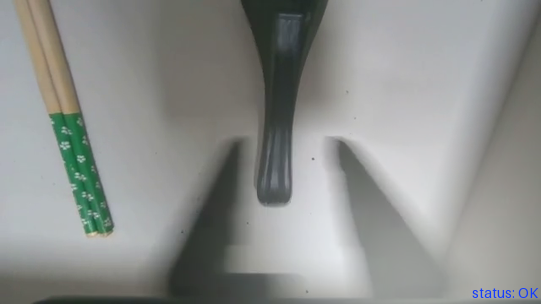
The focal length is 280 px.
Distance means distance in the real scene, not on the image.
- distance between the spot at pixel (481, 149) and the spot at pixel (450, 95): 4.6 centimetres.
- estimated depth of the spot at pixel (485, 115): 17.6 centimetres.
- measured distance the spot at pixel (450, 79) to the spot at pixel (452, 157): 5.5 centimetres.
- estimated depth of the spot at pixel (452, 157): 19.0 centimetres.
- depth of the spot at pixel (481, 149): 18.5 centimetres.
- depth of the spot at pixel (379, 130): 17.7 centimetres.
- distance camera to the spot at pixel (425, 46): 15.7 centimetres.
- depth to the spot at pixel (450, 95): 17.2 centimetres.
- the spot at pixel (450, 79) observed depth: 16.7 centimetres.
